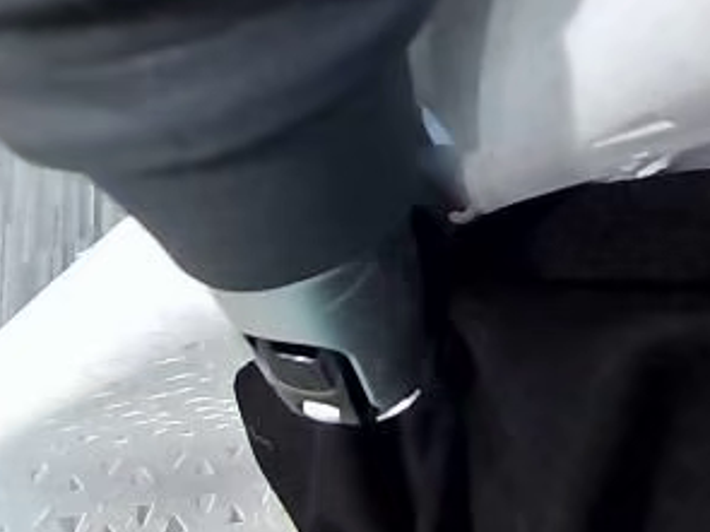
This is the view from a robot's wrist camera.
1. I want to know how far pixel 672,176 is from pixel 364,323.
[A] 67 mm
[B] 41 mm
[B] 41 mm
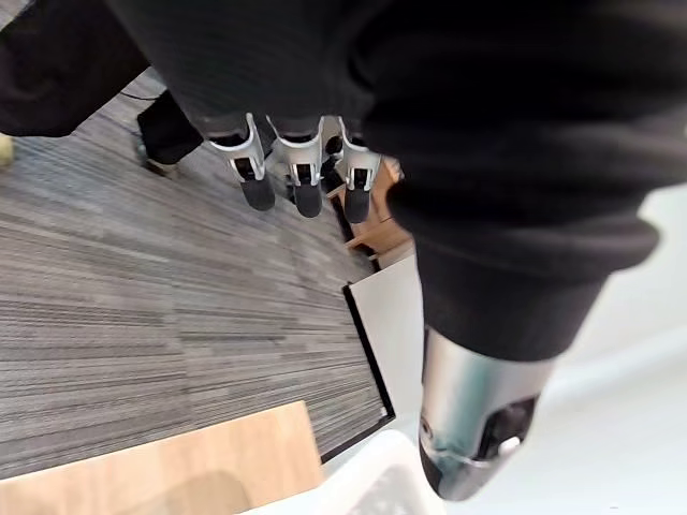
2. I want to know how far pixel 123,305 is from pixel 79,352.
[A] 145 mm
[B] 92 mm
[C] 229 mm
[A] 145 mm
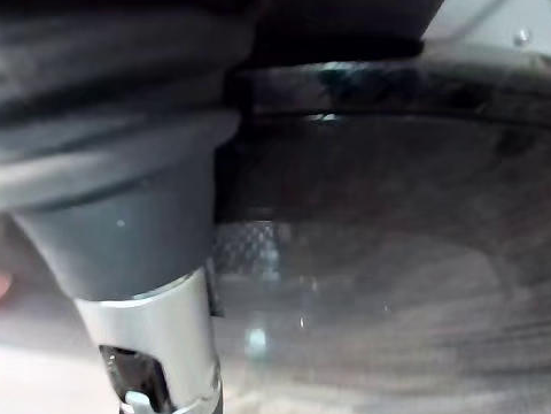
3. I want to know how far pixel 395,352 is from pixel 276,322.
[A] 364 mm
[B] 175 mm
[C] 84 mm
[C] 84 mm
